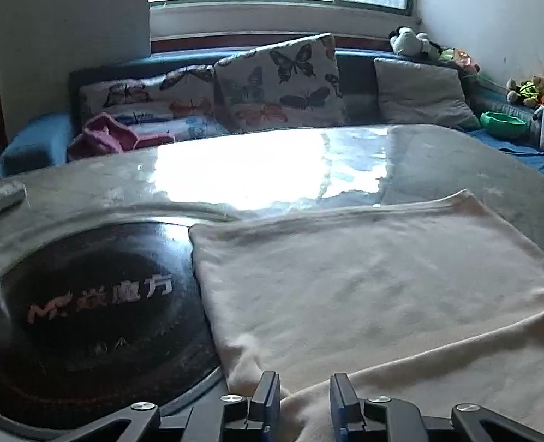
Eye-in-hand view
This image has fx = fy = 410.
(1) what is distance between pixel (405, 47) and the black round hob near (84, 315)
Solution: roughly 2487 mm
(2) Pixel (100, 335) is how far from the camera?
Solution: roughly 238 mm
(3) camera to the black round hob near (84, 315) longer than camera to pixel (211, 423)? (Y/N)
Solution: Y
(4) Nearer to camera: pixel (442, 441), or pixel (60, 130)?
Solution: pixel (442, 441)
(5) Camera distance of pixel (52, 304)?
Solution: roughly 265 mm
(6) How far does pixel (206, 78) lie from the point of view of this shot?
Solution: roughly 1778 mm
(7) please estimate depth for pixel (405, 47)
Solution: roughly 2256 mm
